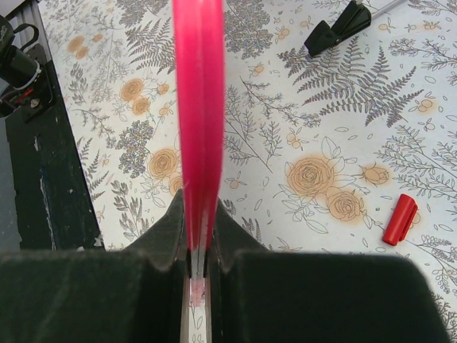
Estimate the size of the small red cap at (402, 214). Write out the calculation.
True size ≈ 4.3 cm
Opposite edges: (390, 244), (411, 197)
Apparent size = √((411 − 390)² + (244 − 197)²) = 51 px
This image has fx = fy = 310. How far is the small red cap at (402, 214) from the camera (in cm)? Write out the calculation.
Depth = focal length × true size / apparent size = 310 × 4.3 / 51 = 26.1 cm
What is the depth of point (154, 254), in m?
0.08
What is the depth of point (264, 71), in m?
0.38
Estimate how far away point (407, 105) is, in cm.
29.0
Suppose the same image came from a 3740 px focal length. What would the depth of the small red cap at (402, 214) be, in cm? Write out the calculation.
Depth = focal length × true size / apparent size = 3740 × 4.3 / 51 = 315.3 cm
